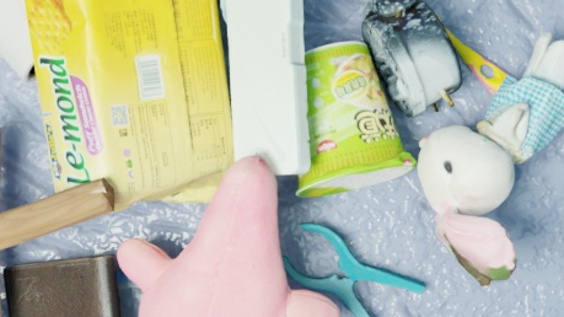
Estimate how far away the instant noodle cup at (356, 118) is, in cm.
91.8
